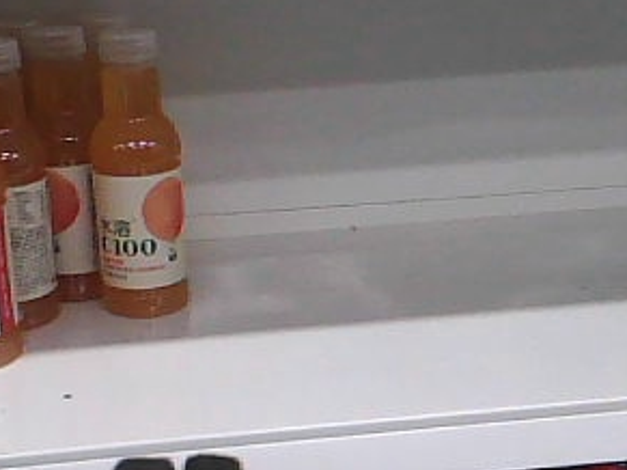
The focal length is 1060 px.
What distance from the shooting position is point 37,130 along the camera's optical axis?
73.1cm

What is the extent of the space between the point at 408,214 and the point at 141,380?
14.39 inches

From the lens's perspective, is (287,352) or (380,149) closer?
(287,352)

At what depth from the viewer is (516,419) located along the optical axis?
624 mm

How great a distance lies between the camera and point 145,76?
2.336ft

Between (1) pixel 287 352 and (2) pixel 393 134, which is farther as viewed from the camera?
(2) pixel 393 134

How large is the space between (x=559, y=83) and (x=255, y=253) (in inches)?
11.81

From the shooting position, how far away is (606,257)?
0.865m

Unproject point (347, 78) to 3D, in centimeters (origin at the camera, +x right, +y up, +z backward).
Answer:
(2.7, 13.0, -90.4)

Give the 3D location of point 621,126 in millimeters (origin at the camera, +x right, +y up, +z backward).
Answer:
(263, 93, -972)

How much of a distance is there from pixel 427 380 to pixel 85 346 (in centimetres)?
22.5

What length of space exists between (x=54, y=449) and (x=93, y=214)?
22.7 cm

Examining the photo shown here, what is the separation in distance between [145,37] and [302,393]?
25.9cm

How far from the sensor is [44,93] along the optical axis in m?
0.731

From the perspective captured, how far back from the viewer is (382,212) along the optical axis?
944 mm

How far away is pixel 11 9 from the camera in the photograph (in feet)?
2.708

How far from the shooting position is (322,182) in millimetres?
927

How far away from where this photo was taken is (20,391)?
63.7 cm

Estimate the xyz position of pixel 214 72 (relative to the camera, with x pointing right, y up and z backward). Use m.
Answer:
(-0.082, 0.134, -0.878)

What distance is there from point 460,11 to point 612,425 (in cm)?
40.2

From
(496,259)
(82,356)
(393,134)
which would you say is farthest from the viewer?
(393,134)

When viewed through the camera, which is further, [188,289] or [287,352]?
[188,289]

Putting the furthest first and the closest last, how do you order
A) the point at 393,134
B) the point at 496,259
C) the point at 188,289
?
the point at 393,134
the point at 496,259
the point at 188,289
